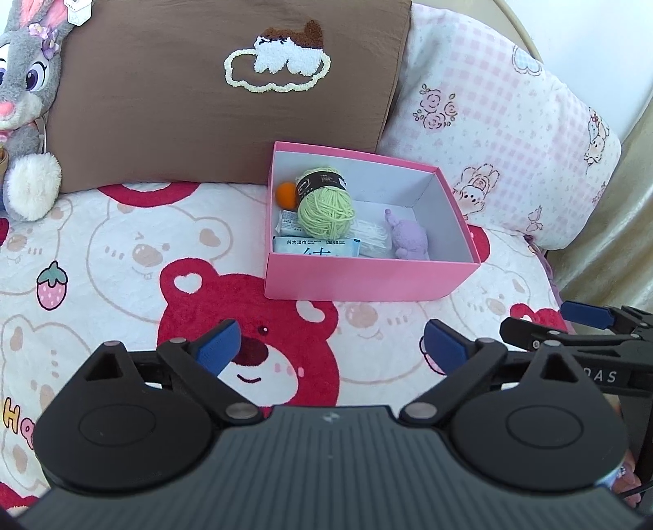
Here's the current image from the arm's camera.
Operator: What's the range from the camera to the pink checked pillow near [497, 122]? Give it in metres. Answer in a sentence.
Robot: The pink checked pillow near [497, 122] lies at roughly 0.457 m from the camera.
Operator: Please report the distance between the lens and pixel [192, 248]. Give it in metres. Answer in a sentence.
Robot: The depth of pixel [192, 248] is 0.411 m.
Operator: Work out how far the purple plush toy near [410, 241] is from the camera's viewpoint. Give it in metres. Answer in a sentence.
Robot: The purple plush toy near [410, 241] lies at roughly 0.471 m from the camera.
Operator: Find the distance between the brown pillow near [203, 82] and the pink checked pillow near [497, 122]. Give it in metres. Answer in a sentence.
Robot: Measured in 3D, the distance from the brown pillow near [203, 82] to the pink checked pillow near [497, 122] is 0.499 m.
Operator: Range to the brown pillow near [203, 82]? Give it in metres. Answer in a sentence.
Robot: The picture puts the brown pillow near [203, 82] at a depth of 0.371 m.
